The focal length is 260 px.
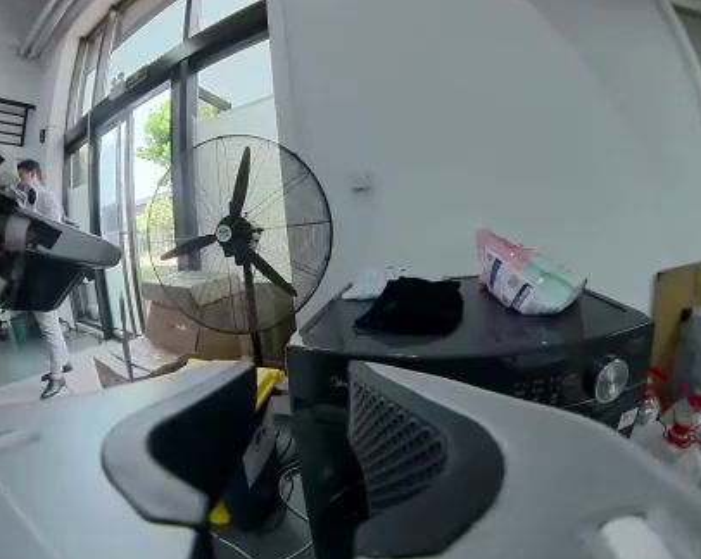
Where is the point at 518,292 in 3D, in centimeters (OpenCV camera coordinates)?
(29.7, 2.9, 43.8)

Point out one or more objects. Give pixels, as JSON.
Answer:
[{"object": "round knob", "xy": [608, 382]}]

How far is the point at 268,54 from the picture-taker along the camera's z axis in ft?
4.123

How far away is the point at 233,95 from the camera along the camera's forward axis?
136.6 cm

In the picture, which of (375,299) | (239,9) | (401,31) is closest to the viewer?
(375,299)

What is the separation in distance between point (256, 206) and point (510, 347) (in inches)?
35.36

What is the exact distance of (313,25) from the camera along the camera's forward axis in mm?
908

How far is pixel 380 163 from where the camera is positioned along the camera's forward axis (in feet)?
3.335

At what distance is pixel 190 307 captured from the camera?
1114 millimetres

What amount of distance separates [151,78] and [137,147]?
62.4 centimetres

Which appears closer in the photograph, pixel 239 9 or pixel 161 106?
pixel 239 9

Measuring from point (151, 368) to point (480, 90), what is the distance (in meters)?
1.836

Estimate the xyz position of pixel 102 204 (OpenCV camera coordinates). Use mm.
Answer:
(-2469, -685, 1834)

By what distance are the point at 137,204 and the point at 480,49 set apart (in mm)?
2595

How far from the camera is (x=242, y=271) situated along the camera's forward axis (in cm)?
99.1

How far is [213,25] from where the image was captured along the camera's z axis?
1.172m

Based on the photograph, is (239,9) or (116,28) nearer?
(239,9)

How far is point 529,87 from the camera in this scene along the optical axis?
815 mm
